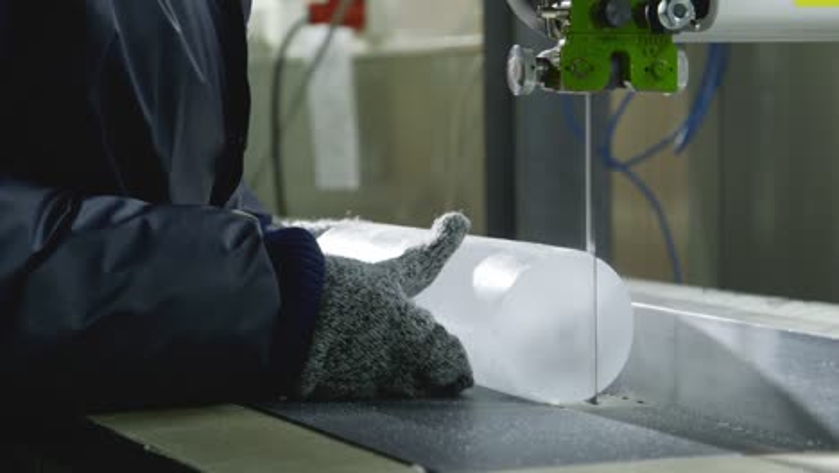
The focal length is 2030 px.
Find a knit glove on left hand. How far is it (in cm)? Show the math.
Position in the image: (386, 328)
Edge pixels: (337, 398), (463, 215)
Size in pixels = sqrt((463 - 337)**2 + (398 - 215)**2) = 222 px
Real size ~ 16.5 cm
Distance from the camera = focal length * real size / size in pixels = 2030 * 16.5 / 222 = 150.9 cm
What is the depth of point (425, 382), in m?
1.541
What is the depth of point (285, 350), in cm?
150.0
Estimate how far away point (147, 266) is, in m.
1.475
